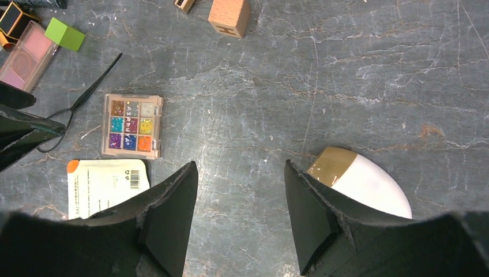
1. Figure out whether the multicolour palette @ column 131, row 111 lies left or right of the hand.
left
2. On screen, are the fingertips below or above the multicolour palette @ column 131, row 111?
below
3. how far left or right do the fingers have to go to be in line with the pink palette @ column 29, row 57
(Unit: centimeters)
26.7 cm left
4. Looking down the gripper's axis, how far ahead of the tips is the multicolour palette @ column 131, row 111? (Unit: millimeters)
123 mm
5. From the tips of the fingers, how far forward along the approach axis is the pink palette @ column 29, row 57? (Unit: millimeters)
194 mm
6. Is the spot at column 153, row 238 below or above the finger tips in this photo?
below
